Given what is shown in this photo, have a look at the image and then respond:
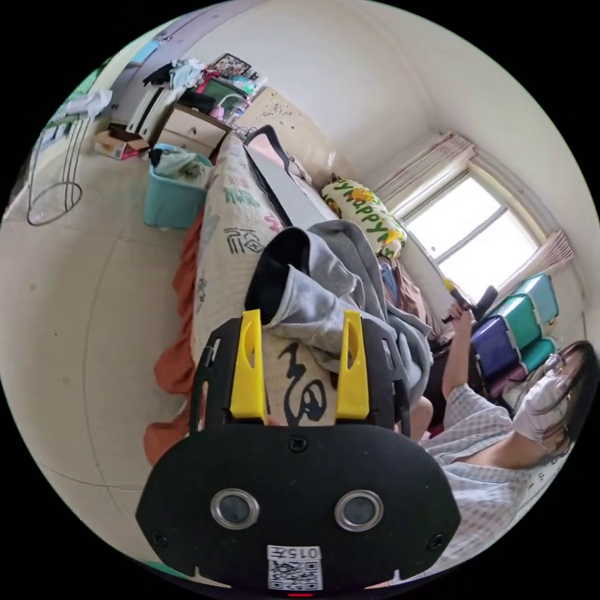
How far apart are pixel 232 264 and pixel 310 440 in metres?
0.247

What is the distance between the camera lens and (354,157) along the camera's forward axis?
1816 millimetres

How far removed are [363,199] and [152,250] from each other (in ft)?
6.029

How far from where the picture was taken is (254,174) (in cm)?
56.3

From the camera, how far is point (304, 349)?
0.199m

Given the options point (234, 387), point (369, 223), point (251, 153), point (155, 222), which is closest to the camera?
point (234, 387)

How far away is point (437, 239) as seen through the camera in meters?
1.752

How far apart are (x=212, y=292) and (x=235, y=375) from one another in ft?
0.620

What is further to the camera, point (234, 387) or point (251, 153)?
point (251, 153)

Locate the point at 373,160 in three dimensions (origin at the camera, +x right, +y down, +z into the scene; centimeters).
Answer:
(102.5, -211.9, 190.7)

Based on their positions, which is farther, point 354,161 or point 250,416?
point 354,161

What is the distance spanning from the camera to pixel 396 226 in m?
1.521

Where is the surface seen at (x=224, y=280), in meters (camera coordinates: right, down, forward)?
(-0.110, -0.035, 0.230)

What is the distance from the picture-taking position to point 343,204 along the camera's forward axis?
1.643 meters

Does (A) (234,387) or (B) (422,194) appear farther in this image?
(B) (422,194)

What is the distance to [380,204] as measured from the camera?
1638mm

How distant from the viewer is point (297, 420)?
0.158 meters

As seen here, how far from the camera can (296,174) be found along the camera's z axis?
1.450 metres

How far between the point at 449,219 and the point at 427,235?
0.425 metres

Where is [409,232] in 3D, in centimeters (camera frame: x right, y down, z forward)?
(135.2, -93.6, 187.1)

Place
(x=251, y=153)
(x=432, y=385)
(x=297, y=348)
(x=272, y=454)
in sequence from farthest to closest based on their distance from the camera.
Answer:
(x=432, y=385)
(x=251, y=153)
(x=297, y=348)
(x=272, y=454)

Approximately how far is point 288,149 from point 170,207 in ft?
5.391

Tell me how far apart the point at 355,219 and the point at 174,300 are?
1.679 meters
